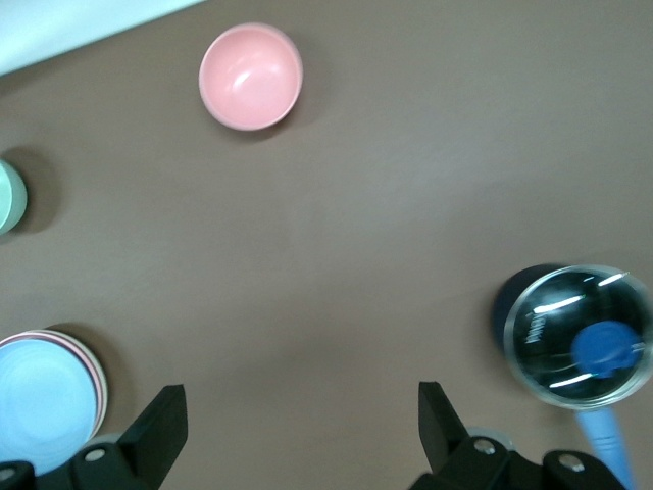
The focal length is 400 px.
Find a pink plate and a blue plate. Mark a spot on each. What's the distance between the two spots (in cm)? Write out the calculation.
Pink plate: at (250, 70), depth ≈ 55.8 cm
Blue plate: at (48, 407), depth ≈ 57.8 cm
Gap in the image plane ≈ 57.5 cm
Depth gap = 57.8 - 55.8 = 2.0 cm
Distance = sqrt(gap in the image plane^2 + depth gap^2) = sqrt(57.5^2 + 2.0^2) = 57.5 cm
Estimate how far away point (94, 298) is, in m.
0.604
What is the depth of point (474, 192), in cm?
54.4
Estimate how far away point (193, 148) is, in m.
0.578
